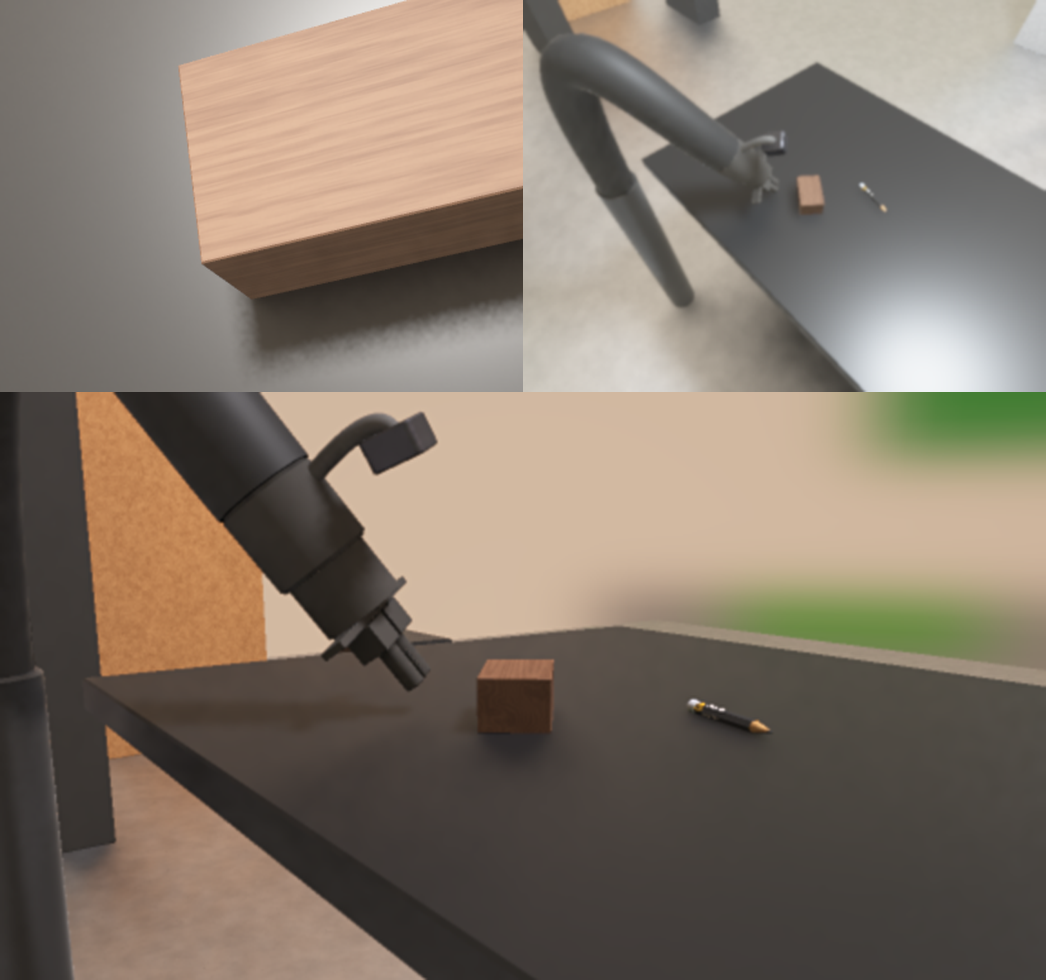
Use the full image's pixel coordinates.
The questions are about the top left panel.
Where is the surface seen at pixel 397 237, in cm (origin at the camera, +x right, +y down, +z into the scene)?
(2.9, 0.9, 15.3)

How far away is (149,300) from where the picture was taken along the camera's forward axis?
0.625ft

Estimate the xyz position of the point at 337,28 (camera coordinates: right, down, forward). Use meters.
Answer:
(0.017, -0.037, 0.160)

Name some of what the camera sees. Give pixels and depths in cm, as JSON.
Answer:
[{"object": "block", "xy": [381, 140], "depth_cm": 14.8}]

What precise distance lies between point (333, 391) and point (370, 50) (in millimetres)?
78

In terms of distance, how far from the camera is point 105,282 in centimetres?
19.6

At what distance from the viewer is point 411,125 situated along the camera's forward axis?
147 mm

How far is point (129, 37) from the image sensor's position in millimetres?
222

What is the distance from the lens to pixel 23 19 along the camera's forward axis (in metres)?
0.24

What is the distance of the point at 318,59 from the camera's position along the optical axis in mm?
158

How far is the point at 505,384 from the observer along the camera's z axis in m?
0.16

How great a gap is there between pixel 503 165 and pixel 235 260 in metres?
0.06

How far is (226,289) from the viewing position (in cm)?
18.6
